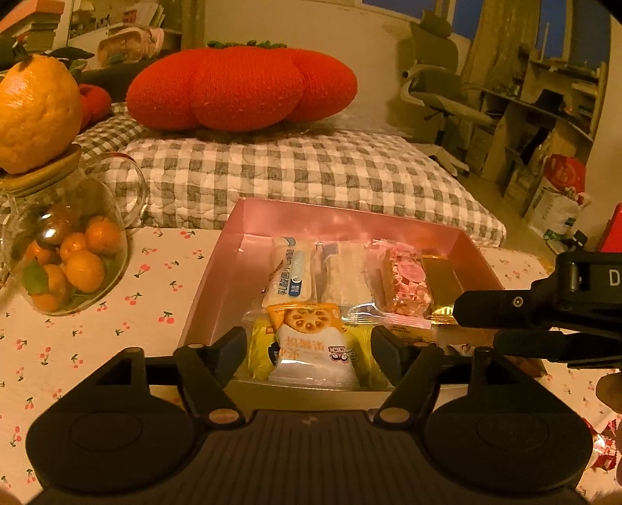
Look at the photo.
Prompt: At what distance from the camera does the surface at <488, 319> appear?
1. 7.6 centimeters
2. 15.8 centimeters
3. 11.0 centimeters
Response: 3.

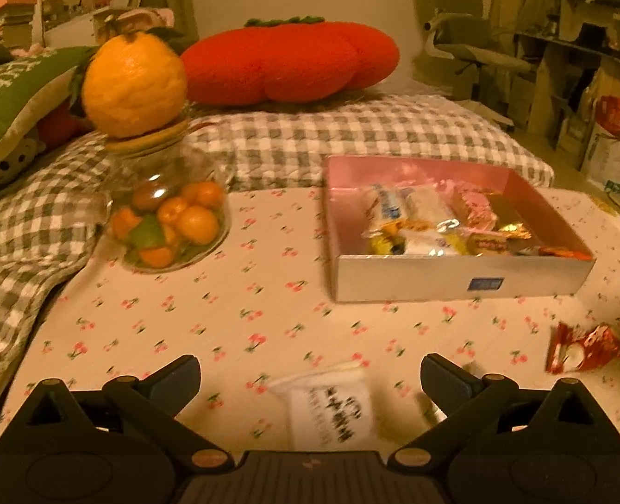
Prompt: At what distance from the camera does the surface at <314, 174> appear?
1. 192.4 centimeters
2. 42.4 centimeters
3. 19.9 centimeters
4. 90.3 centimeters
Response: 2.

